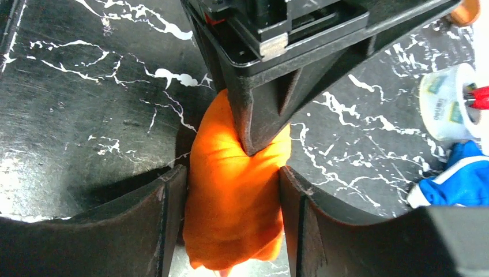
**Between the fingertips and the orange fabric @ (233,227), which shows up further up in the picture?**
the fingertips

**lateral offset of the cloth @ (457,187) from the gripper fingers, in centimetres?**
right by 27.9 centimetres

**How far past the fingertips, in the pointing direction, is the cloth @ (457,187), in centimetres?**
roughly 7.0 centimetres

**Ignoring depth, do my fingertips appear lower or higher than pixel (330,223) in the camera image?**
higher

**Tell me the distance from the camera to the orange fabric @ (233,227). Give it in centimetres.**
roughly 13.3 centimetres

